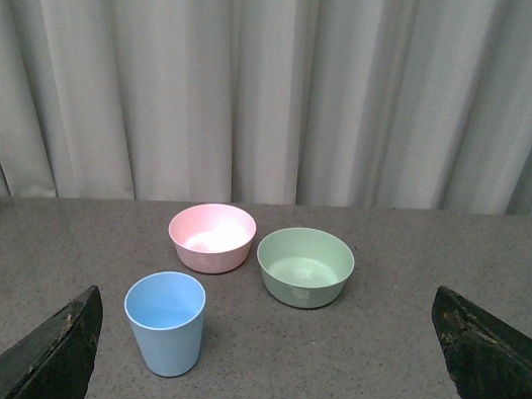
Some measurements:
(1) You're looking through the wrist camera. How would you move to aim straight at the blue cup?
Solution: Left: 2.8 in / down: 9.2 in.
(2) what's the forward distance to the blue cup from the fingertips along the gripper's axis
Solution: About 9.6 in.
